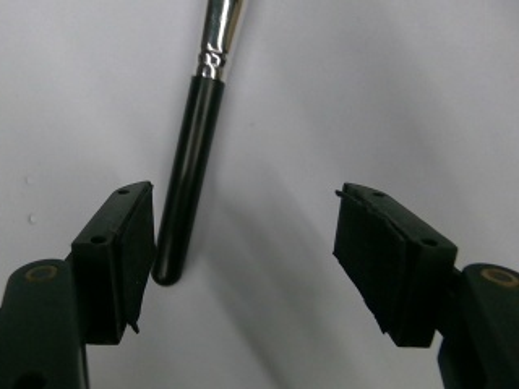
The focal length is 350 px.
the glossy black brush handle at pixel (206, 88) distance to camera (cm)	11.9
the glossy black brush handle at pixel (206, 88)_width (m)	0.010
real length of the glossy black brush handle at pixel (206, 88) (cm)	7.4
